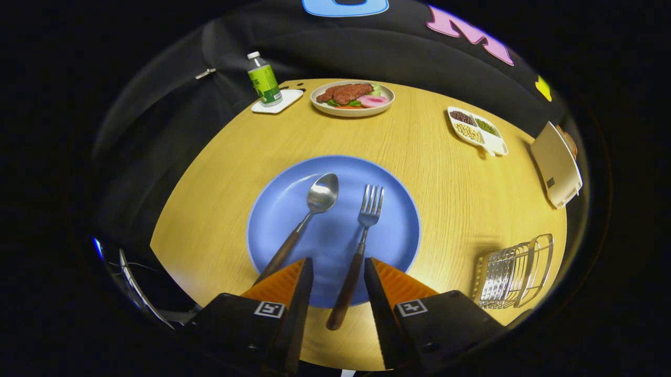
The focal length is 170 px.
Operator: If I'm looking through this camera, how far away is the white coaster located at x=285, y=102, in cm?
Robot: Roughly 38.7 cm.
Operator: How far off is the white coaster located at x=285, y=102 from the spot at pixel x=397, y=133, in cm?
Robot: Roughly 31.6 cm.
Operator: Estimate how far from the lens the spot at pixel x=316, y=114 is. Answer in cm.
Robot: Roughly 34.4 cm.
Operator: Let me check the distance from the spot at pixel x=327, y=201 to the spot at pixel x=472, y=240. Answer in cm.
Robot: Roughly 21.2 cm.
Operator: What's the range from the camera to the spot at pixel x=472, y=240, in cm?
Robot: Roughly 17.7 cm.
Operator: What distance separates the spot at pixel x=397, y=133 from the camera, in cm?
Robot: Roughly 28.9 cm.
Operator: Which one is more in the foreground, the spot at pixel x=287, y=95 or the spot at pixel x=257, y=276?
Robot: The spot at pixel x=257, y=276.
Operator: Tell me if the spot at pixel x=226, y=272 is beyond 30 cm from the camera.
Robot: No.
